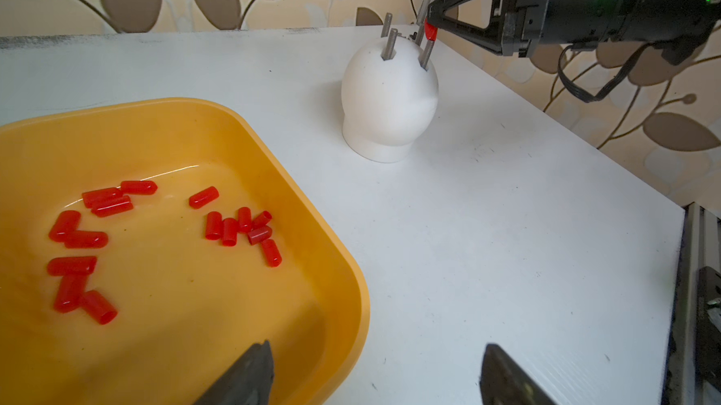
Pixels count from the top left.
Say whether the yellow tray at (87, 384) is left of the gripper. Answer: yes
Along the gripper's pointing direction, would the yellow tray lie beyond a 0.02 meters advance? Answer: yes
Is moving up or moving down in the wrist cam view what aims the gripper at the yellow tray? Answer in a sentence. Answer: To point straight at the yellow tray, the robot's hand shifts in its camera picture down.
